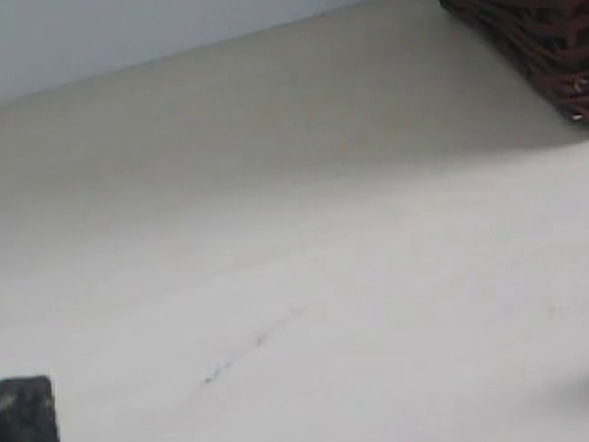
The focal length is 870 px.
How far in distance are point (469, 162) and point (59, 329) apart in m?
0.22

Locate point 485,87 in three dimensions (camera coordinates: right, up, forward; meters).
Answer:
(0.116, 0.081, 0.522)

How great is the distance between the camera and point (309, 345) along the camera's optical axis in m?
0.38

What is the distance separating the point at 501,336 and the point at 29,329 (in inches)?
9.04

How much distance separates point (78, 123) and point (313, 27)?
18.3 cm

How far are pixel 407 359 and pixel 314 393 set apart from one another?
4.0 centimetres

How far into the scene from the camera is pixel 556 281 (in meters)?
0.37

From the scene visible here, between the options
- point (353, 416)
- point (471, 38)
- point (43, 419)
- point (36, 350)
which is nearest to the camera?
point (43, 419)

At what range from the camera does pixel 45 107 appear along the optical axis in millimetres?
652

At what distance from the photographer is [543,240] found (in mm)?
394

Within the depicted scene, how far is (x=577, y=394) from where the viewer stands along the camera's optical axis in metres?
0.32

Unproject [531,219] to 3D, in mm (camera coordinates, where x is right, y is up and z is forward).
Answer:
(113, 1, 410)

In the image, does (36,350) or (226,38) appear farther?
(226,38)

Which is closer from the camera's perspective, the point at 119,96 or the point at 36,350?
the point at 36,350

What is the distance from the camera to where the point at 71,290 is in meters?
0.46

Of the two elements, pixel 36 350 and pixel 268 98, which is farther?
pixel 268 98

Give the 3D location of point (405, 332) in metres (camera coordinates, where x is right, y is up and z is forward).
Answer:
(0.047, -0.048, 0.369)

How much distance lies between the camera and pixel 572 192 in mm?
418

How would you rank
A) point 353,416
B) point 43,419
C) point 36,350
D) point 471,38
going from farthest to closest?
point 471,38, point 36,350, point 353,416, point 43,419

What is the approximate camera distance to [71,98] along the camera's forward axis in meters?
0.66

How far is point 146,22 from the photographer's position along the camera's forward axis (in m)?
0.66

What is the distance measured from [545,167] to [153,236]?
0.693 ft
